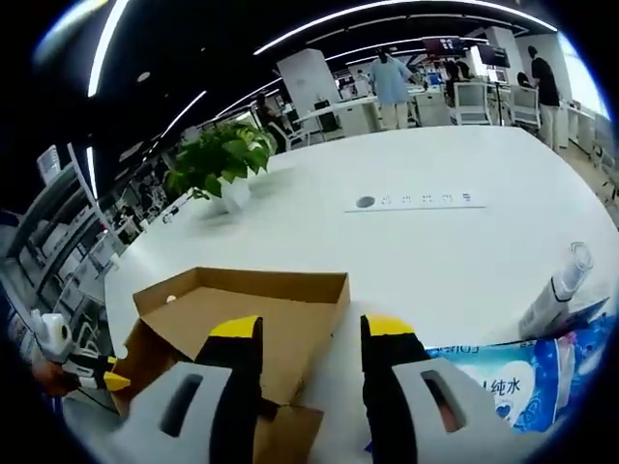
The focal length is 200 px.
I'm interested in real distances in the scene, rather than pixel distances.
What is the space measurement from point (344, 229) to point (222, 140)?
438mm

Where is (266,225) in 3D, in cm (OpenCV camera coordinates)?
(-10.6, -0.6, 48.6)

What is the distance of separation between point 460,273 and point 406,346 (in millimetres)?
203

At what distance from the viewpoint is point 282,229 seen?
0.442 metres

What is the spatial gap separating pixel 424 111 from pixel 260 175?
2.473 m

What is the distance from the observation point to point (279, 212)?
20.28 inches

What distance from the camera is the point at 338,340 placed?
0.681 feet

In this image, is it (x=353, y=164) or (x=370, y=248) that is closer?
(x=370, y=248)

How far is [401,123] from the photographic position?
84.74 inches

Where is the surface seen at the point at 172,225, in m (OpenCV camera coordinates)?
(-0.702, -0.013, 0.872)

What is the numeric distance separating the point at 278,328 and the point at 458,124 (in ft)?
8.224

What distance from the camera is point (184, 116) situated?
14.560 ft

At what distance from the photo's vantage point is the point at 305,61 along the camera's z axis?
3973 mm

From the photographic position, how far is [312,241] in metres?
0.373

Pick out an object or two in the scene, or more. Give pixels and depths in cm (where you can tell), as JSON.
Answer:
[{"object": "plant", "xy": [218, 159], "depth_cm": 52.1}, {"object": "lid", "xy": [251, 300], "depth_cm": 28.0}, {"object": "white spray bottle", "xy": [556, 290]}, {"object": "blue soft wipes pack", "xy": [503, 387]}, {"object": "socket strip", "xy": [416, 200], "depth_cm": 35.2}]

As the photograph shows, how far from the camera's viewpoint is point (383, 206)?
376 millimetres

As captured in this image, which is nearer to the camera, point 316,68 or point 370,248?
point 370,248

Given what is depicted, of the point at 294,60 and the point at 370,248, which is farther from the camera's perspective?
the point at 294,60
